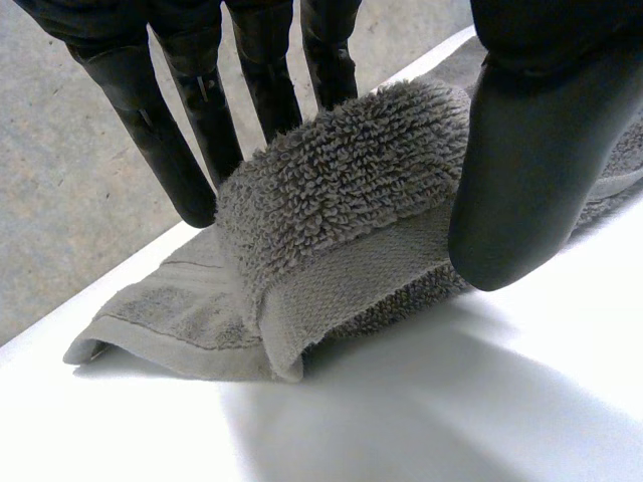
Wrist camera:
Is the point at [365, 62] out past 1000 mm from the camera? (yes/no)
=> no
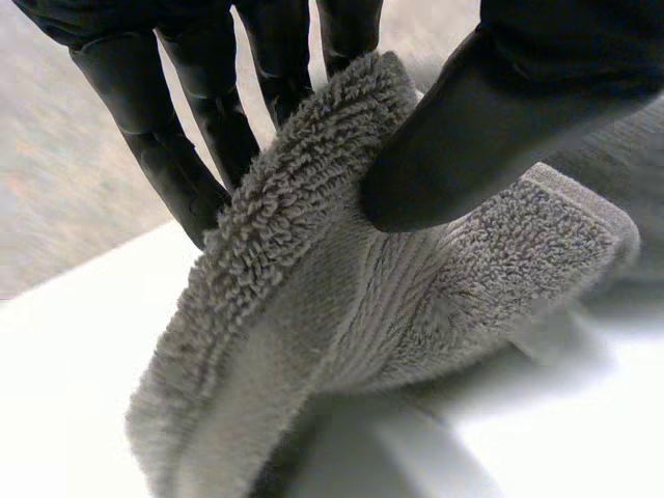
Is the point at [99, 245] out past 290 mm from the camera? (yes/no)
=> yes
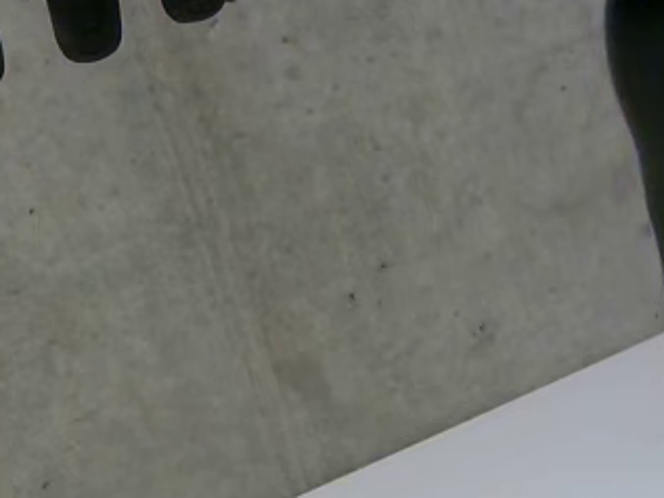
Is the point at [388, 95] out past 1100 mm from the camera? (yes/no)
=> no
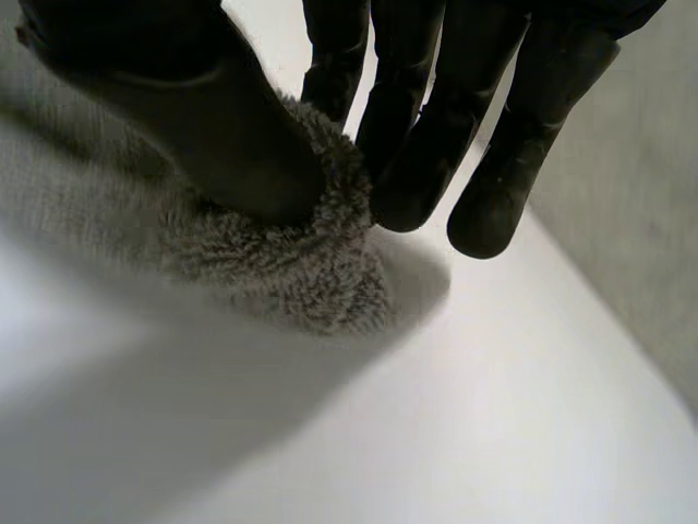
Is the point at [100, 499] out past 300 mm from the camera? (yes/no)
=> no
